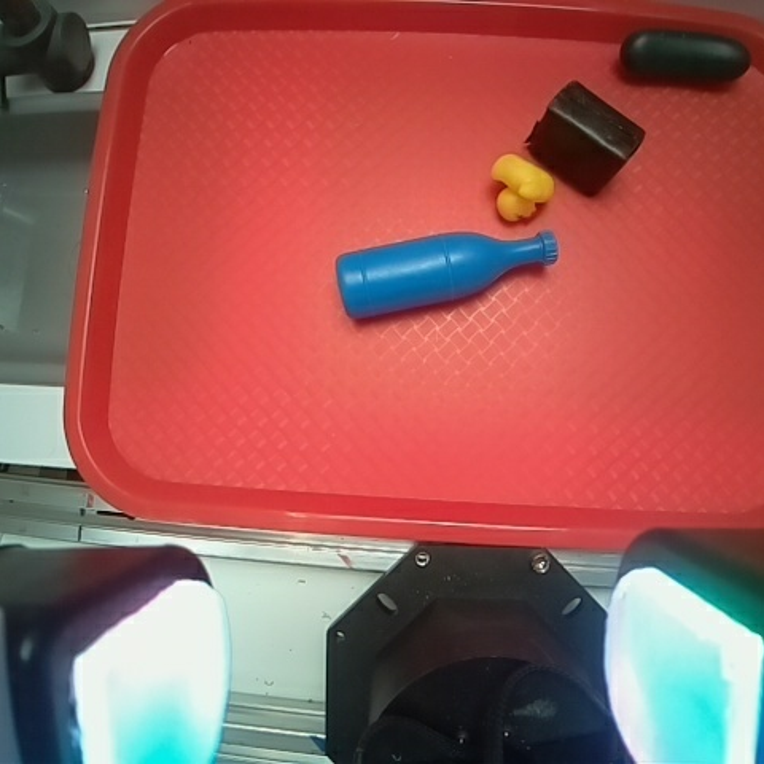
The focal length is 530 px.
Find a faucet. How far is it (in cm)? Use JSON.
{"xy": [34, 45], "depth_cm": 32.1}
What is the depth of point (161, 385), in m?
0.31
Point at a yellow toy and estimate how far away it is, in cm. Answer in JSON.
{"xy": [521, 187], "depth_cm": 30.0}
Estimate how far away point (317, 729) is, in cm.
30.1
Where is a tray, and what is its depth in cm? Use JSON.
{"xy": [443, 430], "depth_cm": 30.6}
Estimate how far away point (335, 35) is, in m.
0.33
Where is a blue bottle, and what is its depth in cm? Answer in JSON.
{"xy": [440, 271], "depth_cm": 28.7}
